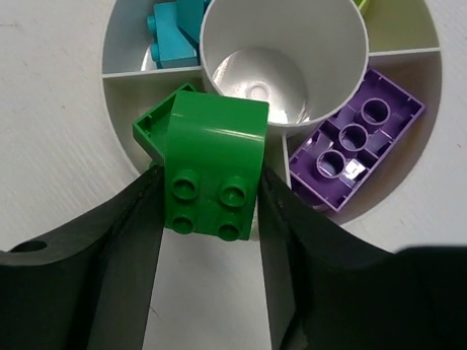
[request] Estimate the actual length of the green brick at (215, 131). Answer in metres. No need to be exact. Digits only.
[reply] 0.05
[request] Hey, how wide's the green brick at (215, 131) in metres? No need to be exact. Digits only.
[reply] 0.03
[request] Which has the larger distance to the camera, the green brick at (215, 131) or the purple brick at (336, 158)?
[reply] purple brick
